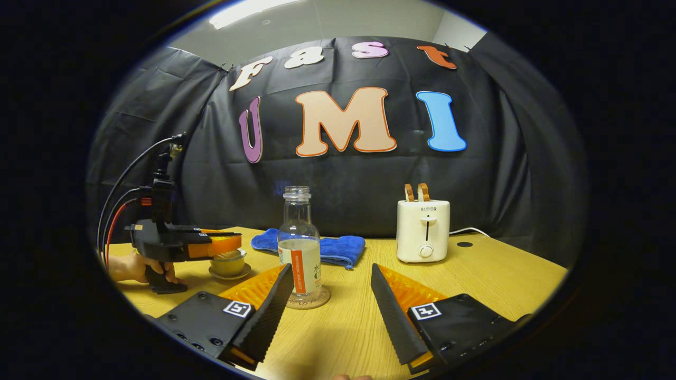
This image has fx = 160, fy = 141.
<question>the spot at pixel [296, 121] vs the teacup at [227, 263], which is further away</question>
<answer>The spot at pixel [296, 121]</answer>
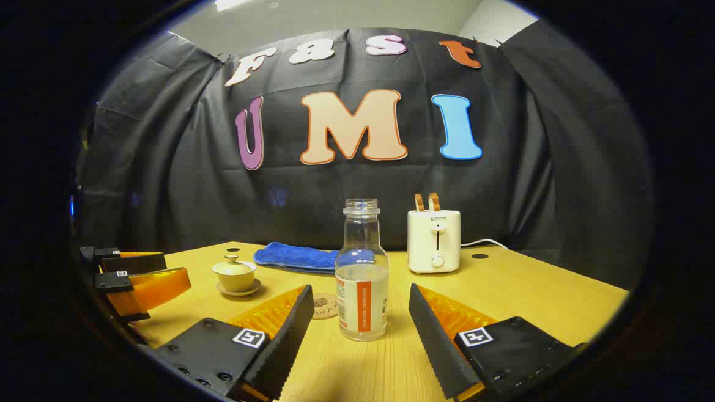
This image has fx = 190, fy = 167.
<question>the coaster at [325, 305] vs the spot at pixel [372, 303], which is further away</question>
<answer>The coaster at [325, 305]</answer>
